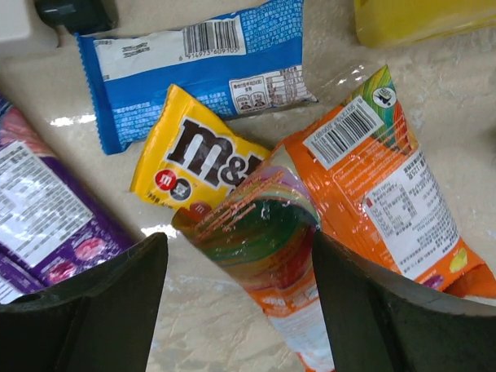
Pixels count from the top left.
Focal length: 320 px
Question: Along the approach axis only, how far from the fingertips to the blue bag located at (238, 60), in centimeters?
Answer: 7.2 centimeters

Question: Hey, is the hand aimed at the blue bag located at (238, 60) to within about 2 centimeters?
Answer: no

